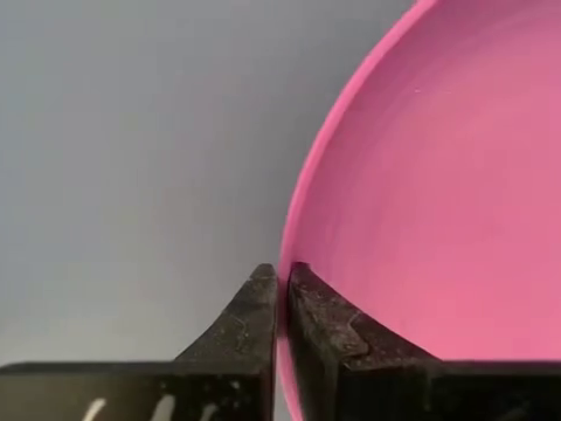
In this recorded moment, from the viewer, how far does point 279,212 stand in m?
0.155

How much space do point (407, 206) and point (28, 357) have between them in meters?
0.198

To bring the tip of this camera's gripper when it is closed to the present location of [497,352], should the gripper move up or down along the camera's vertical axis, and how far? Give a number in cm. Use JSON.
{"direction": "down", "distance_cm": 3.0}

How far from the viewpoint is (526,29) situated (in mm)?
119

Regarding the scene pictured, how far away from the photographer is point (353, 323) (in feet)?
0.221

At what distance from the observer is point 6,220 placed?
0.175 meters

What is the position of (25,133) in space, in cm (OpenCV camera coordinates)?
(-11.8, -3.5, 16.6)

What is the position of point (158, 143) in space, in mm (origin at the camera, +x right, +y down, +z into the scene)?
(-52, -28, 158)

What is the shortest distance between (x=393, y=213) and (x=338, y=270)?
1.04 inches

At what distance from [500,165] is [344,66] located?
0.064 metres

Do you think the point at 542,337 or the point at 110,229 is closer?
the point at 542,337

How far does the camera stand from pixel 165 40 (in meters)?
0.150

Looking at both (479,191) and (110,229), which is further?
(110,229)

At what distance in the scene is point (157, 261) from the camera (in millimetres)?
166

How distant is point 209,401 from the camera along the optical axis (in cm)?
3.4

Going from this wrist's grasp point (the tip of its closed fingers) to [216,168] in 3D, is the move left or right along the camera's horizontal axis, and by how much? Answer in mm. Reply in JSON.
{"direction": "left", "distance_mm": 29}

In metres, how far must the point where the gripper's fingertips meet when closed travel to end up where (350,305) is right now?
0.037

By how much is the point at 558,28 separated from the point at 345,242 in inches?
3.57

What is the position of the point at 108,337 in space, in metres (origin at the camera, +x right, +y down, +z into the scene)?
(-0.084, 0.062, 0.177)

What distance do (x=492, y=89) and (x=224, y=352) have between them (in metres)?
0.116

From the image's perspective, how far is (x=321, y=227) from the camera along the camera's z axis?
0.120 metres

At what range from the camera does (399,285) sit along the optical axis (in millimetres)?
132

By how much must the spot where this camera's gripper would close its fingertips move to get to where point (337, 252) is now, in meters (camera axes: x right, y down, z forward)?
(0.016, -0.007, 0.015)

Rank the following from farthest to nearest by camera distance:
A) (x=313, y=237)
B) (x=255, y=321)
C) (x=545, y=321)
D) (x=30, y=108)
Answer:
(x=30, y=108), (x=545, y=321), (x=313, y=237), (x=255, y=321)

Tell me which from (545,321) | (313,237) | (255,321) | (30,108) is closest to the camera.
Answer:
(255,321)

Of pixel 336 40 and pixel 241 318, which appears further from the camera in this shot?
pixel 336 40

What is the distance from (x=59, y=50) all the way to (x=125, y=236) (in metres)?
0.086
